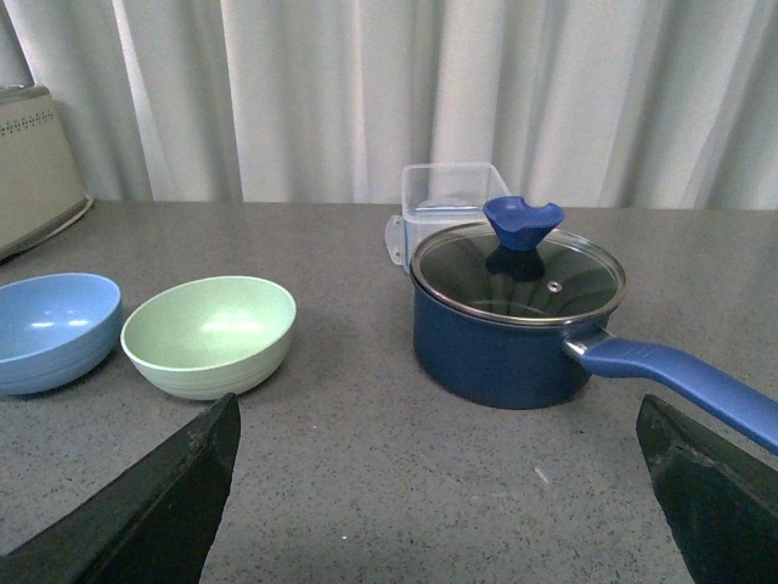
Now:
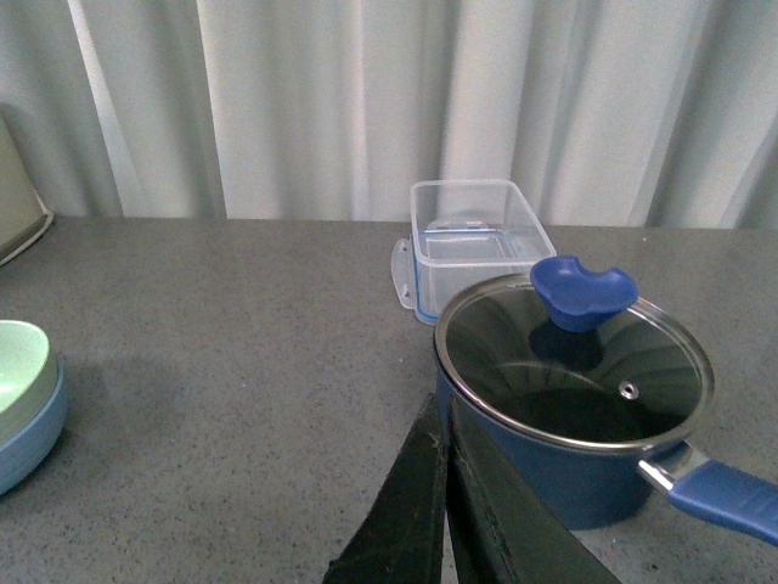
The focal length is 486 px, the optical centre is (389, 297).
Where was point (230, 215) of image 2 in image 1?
[246, 199]
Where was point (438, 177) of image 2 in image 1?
[428, 162]
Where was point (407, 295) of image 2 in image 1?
[398, 254]
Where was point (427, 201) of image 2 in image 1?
[417, 182]
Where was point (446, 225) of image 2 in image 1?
[435, 205]
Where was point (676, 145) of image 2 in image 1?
[639, 135]
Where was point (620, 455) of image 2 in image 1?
[546, 329]
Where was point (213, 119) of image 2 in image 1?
[233, 113]
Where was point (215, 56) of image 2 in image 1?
[236, 59]
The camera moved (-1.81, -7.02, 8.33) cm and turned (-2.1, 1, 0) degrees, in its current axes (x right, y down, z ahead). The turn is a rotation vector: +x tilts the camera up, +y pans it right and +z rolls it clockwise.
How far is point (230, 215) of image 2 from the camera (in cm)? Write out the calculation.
Match in image 1: (246, 199)
Lens distortion: small
Without the rotation = (246, 199) rotated by (2.1, -1, 0) degrees = (236, 180)
Parallax in y = 180 − 215 = -35 px
Pixels from centre = 180 − 297 = -117 px
Depth = (focal length × move down − pixels from centre × move ahead) / parallax = (486 × (-7.02) − (-117) × 8.33) / (-35) = (-3411.72 − (-974.61)) / (-35) = -2437.11 / (-35) = 69.6 cm
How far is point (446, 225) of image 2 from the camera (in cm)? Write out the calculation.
Match in image 1: (435, 205)
Lens distortion: small
Without the rotation = (435, 205) rotated by (2.1, -1, 0) degrees = (427, 187)
Parallax in y = 187 − 225 = -38 px
Pixels from centre = 187 − 297 = -110 px
Depth = (focal length × move down − pixels from centre × move ahead) / parallax = (486 × (-7.02) − (-110) × 8.33) / (-38) = (-3411.72 − (-916.3)) / (-38) = -2495.42 / (-38) = 65.7 cm
